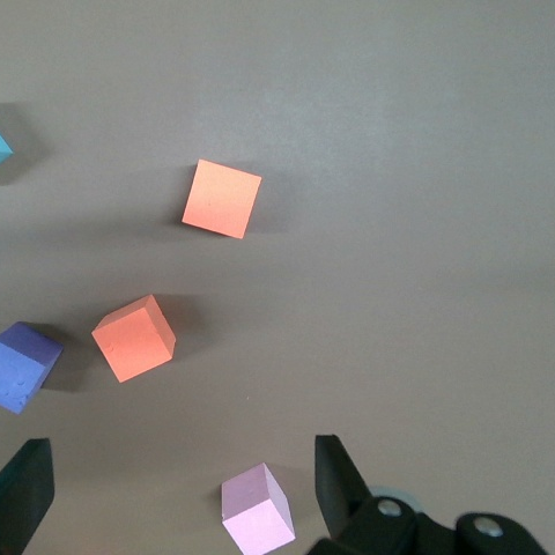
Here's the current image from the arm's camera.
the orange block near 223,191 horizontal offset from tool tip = right by 2.2 centimetres
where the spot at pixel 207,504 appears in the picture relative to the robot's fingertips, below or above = below
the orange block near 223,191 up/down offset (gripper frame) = up by 11.1 centimetres
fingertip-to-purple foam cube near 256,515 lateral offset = right by 5.9 centimetres
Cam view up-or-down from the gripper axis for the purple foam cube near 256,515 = down
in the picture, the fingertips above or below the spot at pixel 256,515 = above
